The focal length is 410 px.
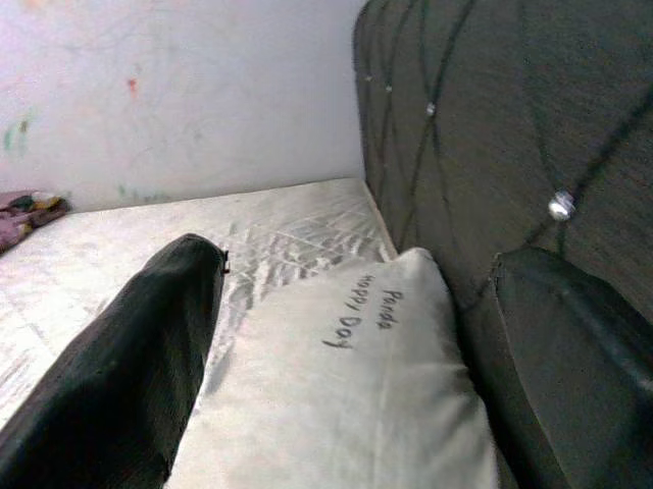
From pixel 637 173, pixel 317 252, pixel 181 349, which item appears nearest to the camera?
pixel 181 349

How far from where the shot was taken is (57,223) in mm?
1329

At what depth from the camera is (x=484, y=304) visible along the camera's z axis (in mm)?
428

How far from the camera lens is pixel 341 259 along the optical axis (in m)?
0.89

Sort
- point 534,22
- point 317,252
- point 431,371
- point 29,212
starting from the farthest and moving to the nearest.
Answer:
point 29,212, point 317,252, point 431,371, point 534,22

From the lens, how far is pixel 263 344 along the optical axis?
1.436ft

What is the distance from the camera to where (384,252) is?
2.921ft

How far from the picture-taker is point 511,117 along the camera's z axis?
320 mm

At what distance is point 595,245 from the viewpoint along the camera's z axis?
0.24 meters

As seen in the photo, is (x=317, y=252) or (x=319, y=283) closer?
(x=319, y=283)

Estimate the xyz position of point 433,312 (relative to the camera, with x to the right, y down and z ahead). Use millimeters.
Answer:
(124, 82, 483)

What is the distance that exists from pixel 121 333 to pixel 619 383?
0.07 m

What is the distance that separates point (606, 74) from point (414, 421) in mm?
271

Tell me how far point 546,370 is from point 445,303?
0.44 m

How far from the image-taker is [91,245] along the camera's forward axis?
114.2cm

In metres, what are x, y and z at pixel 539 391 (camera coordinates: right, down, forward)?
(0.043, 0.030, 0.084)

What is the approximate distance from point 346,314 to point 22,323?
0.73 m

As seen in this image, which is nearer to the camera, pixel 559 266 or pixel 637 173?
pixel 559 266

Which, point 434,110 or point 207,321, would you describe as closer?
point 207,321

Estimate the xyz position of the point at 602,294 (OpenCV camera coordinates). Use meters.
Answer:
(0.048, 0.009, 0.072)

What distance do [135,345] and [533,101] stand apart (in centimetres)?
30.6

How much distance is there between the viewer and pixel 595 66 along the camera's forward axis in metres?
0.22

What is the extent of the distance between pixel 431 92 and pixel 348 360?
34.0 centimetres
